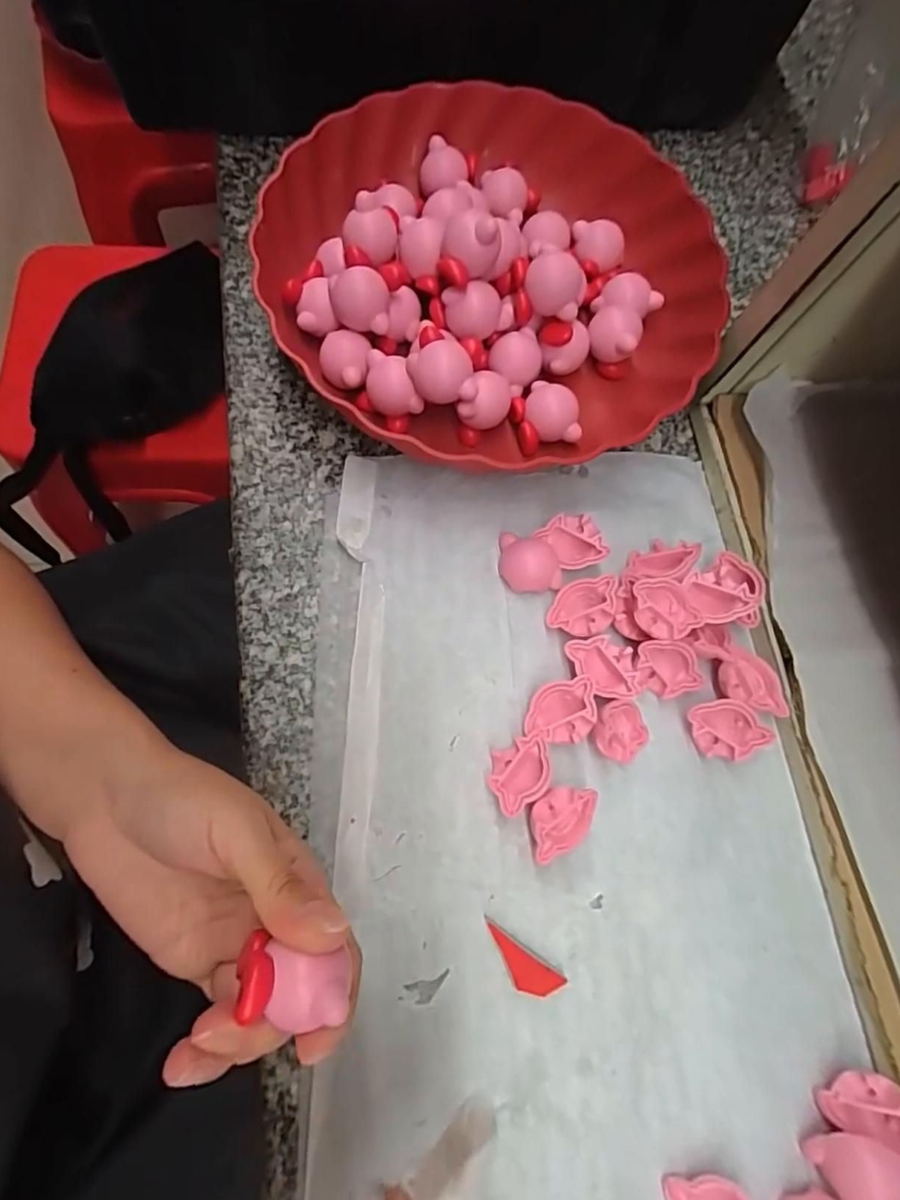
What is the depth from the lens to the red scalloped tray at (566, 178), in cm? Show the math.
Edges: (252, 274), (727, 274)
Real span parallel to the image plane ≈ 26.0 cm
Span in pixels = 727 - 252 = 475 px
Focal length ≈ 570 px
Distance = focal length * real span / span in pixels = 570 * 26.0 / 475 = 31.2 cm
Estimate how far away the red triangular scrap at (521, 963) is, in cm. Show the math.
Edges: (485, 921), (566, 983)
Real span parallel to the image plane ≈ 4.3 cm
Span in pixels = sqrt((566 - 485)^2 + (983 - 921)^2) = 102 px
Distance = focal length * real span / span in pixels = 570 * 4.3 / 102 = 24.0 cm
